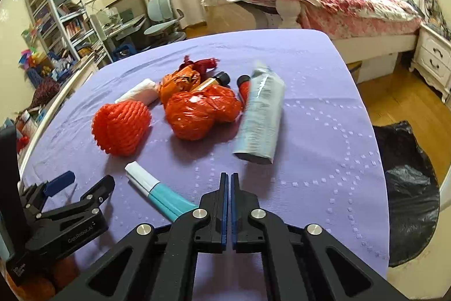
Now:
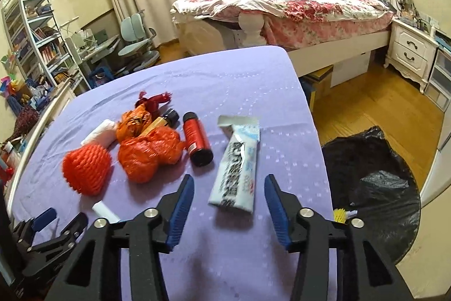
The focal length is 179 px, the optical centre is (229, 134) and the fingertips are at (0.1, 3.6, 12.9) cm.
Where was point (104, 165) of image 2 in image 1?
[143, 123]
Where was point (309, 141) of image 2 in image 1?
[361, 114]
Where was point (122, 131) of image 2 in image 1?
[169, 88]
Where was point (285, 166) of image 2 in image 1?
[342, 134]
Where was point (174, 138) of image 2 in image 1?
[232, 96]
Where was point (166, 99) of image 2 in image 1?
[213, 65]
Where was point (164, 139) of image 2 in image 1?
[223, 96]
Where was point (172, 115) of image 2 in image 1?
[223, 77]
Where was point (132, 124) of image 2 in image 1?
[181, 81]
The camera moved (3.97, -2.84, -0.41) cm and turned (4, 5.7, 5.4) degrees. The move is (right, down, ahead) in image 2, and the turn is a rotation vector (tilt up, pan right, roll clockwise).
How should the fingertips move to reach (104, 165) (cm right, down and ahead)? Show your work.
In image 1: (143, 123)
Lens distortion: too large to triangulate
Depth by eye: about 18.1 cm
Right of the camera: about -15.8 cm
Down from the camera: about 3.9 cm
Offset = (right, down, depth) - fingertips = (-15.8, 3.9, 18.1) - (0.1, 3.6, 12.9) = (-15.9, 0.3, 5.2) cm
Between the fingers? no
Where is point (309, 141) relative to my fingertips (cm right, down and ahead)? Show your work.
In image 1: (361, 114)
Lens distortion: too large to triangulate
Depth by eye: about 16.8 cm
Right of the camera: about 8.1 cm
Down from the camera: about 0.7 cm
Offset = (right, down, depth) - fingertips = (8.1, 0.7, 16.8) - (0.1, 3.6, 12.9) = (8.0, -2.9, 3.9) cm
Between the fingers? no
